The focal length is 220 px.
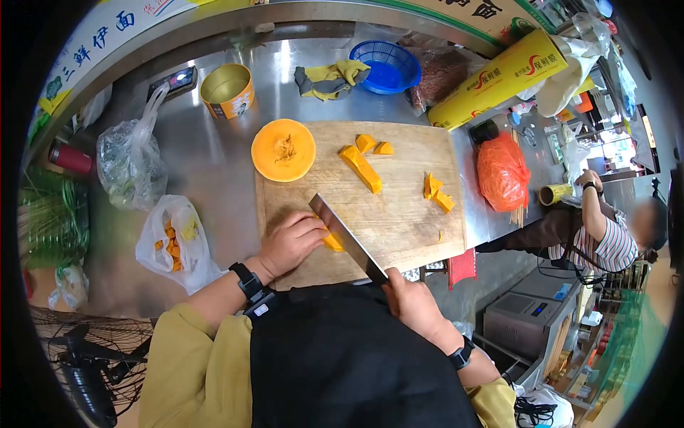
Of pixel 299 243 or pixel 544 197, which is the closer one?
pixel 299 243

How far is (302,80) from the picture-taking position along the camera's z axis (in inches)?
17.11

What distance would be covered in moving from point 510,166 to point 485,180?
0.309ft

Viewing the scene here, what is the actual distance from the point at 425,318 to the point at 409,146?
37.1 cm

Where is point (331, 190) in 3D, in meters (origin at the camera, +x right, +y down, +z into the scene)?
(-0.038, -0.057, 0.429)

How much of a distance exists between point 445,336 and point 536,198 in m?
0.880

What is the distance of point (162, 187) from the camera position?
329mm

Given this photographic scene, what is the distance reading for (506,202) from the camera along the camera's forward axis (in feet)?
1.757

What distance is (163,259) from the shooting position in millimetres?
326

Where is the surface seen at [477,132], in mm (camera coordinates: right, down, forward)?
(409, -280, 584)

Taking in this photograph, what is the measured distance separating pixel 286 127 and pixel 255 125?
15.0 centimetres

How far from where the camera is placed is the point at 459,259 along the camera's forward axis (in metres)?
1.156

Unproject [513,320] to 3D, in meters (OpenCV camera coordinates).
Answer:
(1.222, 0.761, 1.186)

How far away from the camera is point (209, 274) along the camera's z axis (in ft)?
1.190

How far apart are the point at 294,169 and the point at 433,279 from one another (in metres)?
1.422

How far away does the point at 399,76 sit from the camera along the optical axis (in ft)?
1.653

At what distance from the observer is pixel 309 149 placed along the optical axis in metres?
0.379

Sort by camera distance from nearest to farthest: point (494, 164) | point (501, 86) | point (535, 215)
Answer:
point (501, 86) < point (494, 164) < point (535, 215)

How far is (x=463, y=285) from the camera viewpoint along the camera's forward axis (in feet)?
5.146

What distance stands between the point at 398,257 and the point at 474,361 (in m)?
0.271

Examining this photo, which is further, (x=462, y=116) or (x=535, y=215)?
(x=535, y=215)

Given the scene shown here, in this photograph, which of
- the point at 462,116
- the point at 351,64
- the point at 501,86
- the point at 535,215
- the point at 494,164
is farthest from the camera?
the point at 535,215

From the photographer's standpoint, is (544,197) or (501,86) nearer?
(501,86)
